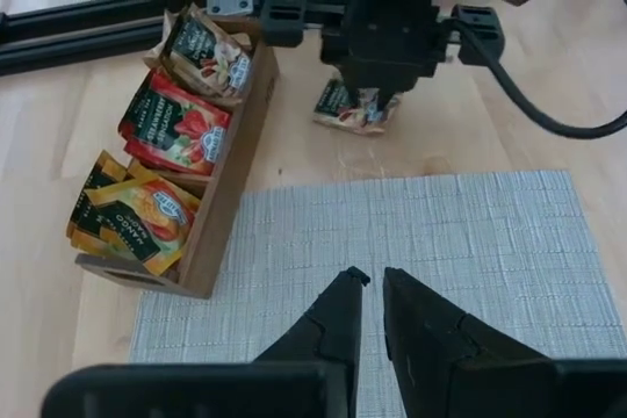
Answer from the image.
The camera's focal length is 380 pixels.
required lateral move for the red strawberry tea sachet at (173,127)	Left.
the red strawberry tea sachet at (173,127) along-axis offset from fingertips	19 cm.
